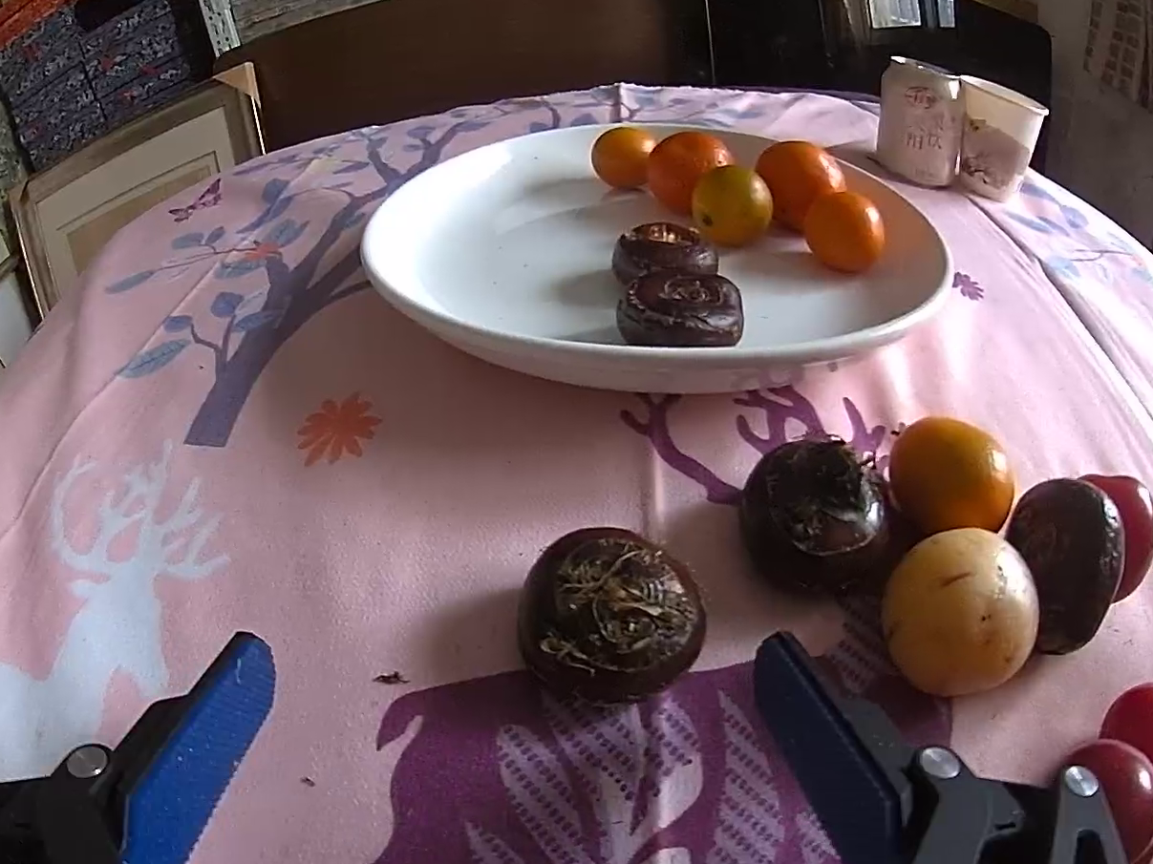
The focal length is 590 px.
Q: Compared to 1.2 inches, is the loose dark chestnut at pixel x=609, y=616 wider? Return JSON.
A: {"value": true}
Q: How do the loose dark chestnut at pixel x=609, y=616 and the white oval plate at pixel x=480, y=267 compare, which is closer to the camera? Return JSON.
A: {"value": "loose dark chestnut"}
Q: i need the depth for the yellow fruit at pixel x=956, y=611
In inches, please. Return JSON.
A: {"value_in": 3.8}
